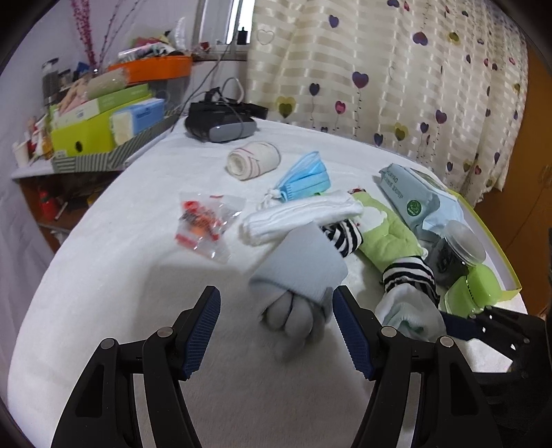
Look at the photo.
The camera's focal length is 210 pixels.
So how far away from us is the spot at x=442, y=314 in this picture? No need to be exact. approximately 12 cm
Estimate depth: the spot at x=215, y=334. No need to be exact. approximately 13 cm
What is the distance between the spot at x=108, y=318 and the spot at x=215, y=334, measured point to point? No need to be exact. approximately 9 cm
